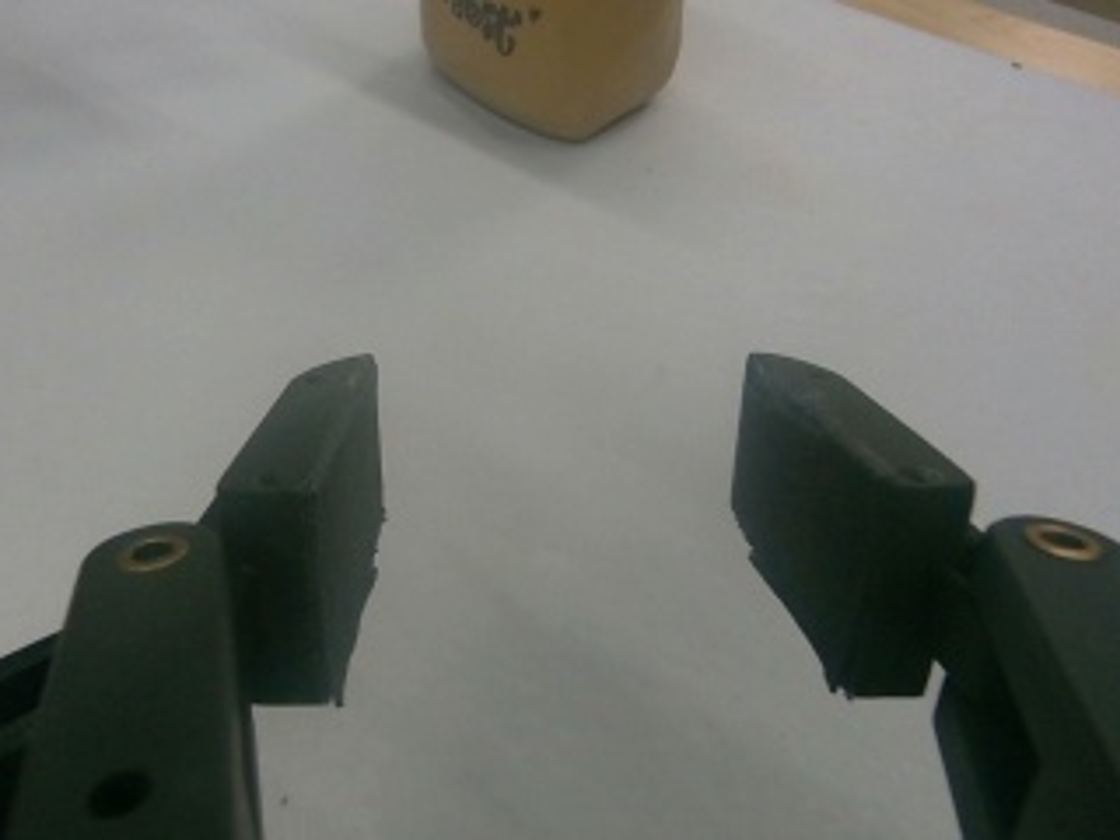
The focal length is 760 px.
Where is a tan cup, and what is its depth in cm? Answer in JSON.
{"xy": [561, 61], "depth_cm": 22.0}
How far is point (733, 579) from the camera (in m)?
0.155
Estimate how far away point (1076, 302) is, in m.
0.216
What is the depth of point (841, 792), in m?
0.132
